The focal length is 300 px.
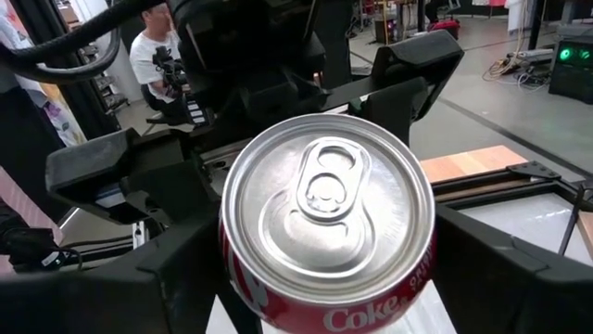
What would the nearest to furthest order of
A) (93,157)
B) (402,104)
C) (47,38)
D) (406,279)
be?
(406,279)
(93,157)
(402,104)
(47,38)

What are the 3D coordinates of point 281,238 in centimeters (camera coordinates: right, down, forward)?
(-0.4, 1.8, 7.8)

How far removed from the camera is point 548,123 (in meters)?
2.564

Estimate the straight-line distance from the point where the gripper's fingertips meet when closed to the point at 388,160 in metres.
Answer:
0.032

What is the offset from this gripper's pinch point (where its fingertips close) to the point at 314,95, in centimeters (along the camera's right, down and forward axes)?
(-0.3, -5.3, 3.1)

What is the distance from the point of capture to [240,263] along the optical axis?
0.247ft

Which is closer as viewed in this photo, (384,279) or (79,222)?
(384,279)

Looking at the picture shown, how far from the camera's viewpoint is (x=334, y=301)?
0.230 feet

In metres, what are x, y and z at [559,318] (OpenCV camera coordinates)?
(0.047, 0.027, 0.053)

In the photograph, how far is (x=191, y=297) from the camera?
0.073m

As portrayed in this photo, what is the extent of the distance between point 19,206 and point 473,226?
3254 millimetres

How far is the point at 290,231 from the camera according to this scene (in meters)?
0.078

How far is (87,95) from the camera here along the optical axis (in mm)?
406

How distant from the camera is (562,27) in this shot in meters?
3.052

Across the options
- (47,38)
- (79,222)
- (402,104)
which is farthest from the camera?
(79,222)

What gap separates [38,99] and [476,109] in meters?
3.918

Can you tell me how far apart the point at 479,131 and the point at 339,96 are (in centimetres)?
301.9

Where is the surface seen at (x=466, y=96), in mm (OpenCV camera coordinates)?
(1967, -846, 3473)

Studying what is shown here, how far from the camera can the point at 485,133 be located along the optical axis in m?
2.636

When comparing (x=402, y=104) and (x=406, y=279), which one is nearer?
(x=406, y=279)

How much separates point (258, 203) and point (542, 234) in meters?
0.556

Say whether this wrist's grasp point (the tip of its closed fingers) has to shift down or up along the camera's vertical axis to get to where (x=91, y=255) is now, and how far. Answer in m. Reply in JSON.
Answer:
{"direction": "down", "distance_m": 0.163}

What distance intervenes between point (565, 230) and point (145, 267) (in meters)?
0.605

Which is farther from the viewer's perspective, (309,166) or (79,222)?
(79,222)

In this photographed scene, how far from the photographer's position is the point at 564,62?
3.048m

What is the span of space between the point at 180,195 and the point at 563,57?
13.758 feet

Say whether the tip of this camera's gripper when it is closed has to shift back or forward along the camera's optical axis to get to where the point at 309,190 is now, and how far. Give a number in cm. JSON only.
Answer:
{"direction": "back", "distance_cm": 2.5}
